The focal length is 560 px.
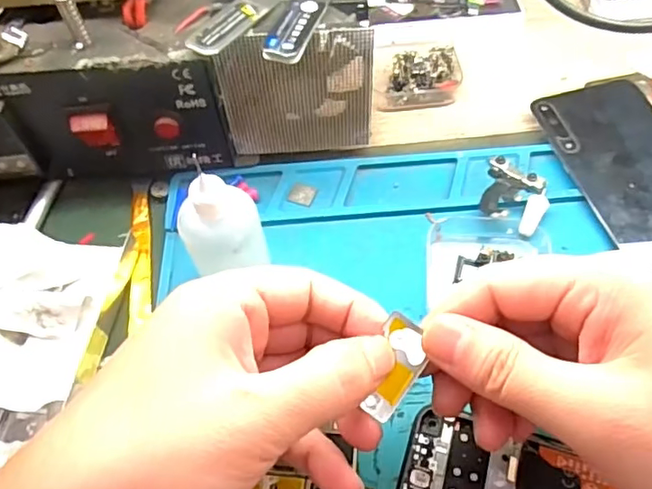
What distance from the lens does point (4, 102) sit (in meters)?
0.277

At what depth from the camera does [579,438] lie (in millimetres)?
156

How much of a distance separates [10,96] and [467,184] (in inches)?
9.43

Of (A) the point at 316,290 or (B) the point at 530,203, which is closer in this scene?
(A) the point at 316,290

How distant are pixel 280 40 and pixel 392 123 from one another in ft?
0.393

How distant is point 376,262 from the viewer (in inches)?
11.79

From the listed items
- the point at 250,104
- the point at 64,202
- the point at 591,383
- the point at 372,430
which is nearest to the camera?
the point at 591,383

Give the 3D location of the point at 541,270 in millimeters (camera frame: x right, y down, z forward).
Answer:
(73, 9, 183)

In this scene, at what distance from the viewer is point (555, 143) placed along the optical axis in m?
0.323

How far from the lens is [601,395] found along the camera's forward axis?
0.153 meters

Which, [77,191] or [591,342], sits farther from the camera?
[77,191]

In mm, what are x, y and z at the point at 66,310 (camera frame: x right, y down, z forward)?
(-127, 32, 279)

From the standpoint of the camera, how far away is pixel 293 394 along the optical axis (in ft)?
0.533

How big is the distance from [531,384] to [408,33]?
11.65 inches

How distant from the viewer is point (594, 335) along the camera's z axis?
171 mm

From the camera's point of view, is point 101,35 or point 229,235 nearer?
point 229,235

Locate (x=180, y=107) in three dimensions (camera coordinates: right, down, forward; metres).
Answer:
(-0.074, -0.070, 0.288)

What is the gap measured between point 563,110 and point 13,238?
32.3 centimetres

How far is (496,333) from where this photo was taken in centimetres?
18.6

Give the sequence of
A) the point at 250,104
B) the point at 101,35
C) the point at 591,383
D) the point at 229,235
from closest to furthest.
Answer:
the point at 591,383 < the point at 229,235 < the point at 101,35 < the point at 250,104

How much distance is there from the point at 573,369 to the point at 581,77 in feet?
0.890

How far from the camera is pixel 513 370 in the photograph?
0.174 meters

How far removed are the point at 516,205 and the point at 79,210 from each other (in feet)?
0.829
